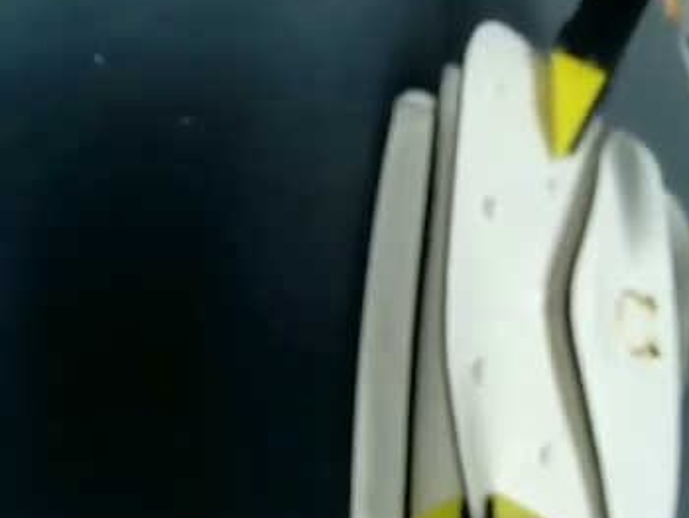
What's the camera depth reading for the point at (288, 178)?
Answer:
approx. 15.0 cm
Find which of the point at (376, 304) and the point at (258, 410) lies farther from the camera.
Answer:
the point at (376, 304)
Which one is more distant from the lens: the point at (438, 60) or the bag at (506, 284)?
Answer:
the point at (438, 60)
Next, the distance between the point at (469, 129) and the bag at (506, 284).
Answer:
approx. 5.3 cm
What distance separates the point at (376, 304) from the point at (211, 333)?
Answer:
approx. 5.8 cm
need distance the point at (258, 410) to the point at (438, 60)
Answer:
approx. 17.6 cm
Please give distance of the point at (288, 178) from the point at (579, 329).
Answer:
approx. 11.4 cm
What is the depth value of the point at (579, 329)?
Answer:
approx. 12.0 cm
